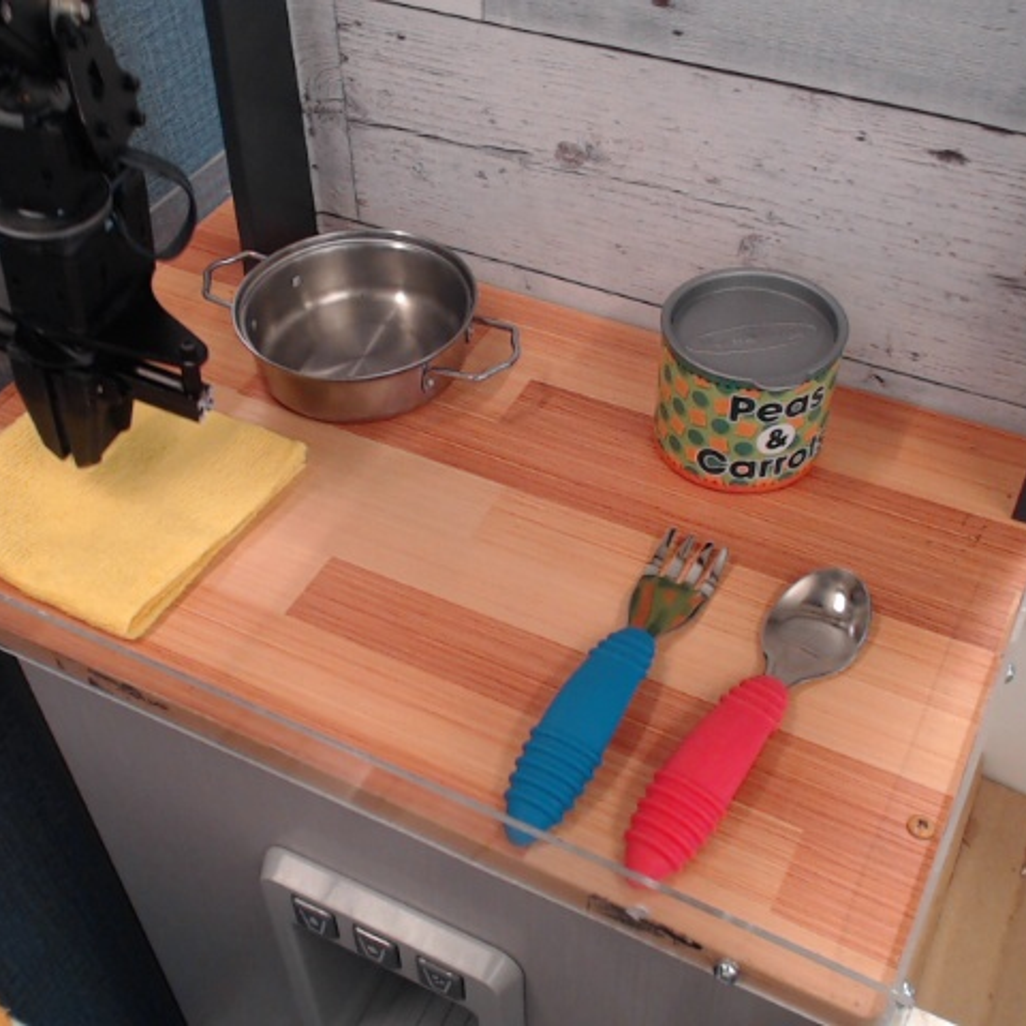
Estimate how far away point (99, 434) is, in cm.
45.8
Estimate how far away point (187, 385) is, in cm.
43.9
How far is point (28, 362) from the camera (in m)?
0.443
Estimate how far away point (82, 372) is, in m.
0.438
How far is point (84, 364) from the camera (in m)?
0.440
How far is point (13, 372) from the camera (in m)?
0.449
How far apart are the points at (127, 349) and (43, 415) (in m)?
0.056
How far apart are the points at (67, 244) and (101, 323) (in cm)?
4.2
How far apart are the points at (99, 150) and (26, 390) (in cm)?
10.7
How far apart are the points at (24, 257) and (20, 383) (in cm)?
5.8
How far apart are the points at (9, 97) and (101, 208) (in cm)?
4.1
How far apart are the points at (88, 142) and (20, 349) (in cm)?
9.3
